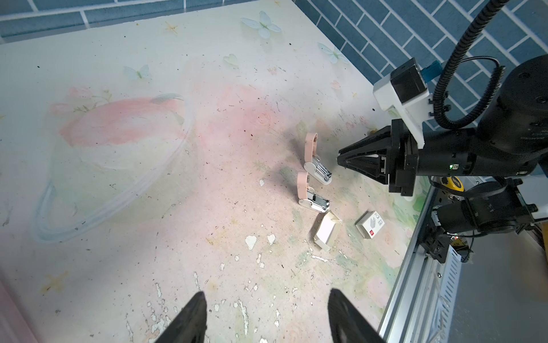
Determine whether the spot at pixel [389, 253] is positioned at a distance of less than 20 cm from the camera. No.
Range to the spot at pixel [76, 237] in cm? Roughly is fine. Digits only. 24
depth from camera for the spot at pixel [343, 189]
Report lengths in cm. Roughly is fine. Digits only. 41
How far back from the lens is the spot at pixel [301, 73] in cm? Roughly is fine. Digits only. 51
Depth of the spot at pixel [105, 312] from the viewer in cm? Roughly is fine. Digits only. 22
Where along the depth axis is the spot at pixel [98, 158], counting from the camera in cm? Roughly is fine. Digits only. 27
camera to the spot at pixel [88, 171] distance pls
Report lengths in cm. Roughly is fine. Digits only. 26
